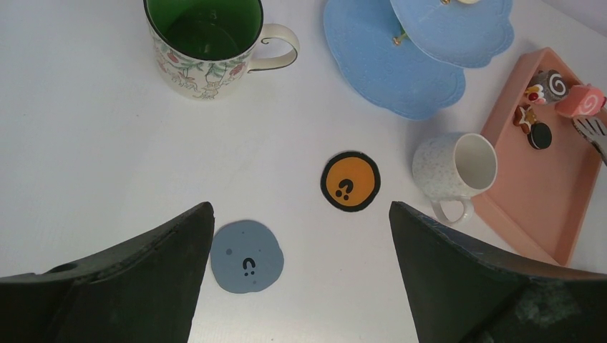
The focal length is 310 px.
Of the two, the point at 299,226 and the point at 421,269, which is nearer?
the point at 421,269

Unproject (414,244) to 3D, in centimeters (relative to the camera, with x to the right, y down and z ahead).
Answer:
(4.1, 2.7, 11.6)

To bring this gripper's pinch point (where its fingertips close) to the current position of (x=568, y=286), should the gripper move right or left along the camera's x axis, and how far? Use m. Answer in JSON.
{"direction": "right", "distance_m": 0.044}

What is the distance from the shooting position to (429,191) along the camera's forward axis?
42.7 cm

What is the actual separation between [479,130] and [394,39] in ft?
0.701

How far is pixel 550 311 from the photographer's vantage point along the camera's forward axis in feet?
0.177

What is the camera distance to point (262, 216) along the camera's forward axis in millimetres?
376

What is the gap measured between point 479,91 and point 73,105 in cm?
58.9

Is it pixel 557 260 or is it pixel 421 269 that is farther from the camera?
pixel 557 260

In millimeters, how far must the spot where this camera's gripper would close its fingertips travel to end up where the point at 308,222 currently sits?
250

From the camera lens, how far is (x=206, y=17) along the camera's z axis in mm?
349

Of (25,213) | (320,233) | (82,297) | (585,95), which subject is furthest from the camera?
(585,95)

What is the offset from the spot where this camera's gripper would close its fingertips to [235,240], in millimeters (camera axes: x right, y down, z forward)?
(-80, 62, 211)

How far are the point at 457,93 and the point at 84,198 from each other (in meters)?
0.524

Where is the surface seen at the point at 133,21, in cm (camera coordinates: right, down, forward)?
(-19.8, -17.5, 35.0)

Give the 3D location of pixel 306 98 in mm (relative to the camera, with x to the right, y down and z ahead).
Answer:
(2, -101, 415)

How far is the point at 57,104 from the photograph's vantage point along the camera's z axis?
1.035ft

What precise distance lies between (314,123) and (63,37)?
296 mm

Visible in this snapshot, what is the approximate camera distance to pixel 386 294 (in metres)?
0.421

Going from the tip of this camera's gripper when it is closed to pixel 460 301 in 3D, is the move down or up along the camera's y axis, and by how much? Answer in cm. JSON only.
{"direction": "down", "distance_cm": 1.7}

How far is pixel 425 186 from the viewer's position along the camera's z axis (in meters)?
0.427

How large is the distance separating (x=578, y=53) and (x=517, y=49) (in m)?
0.184

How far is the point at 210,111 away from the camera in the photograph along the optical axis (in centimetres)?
36.9

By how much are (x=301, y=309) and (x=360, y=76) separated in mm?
326

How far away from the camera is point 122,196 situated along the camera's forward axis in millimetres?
326

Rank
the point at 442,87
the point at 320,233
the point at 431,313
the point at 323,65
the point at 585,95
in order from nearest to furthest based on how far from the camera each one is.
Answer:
the point at 431,313 → the point at 320,233 → the point at 323,65 → the point at 442,87 → the point at 585,95

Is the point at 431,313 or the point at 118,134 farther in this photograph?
the point at 118,134
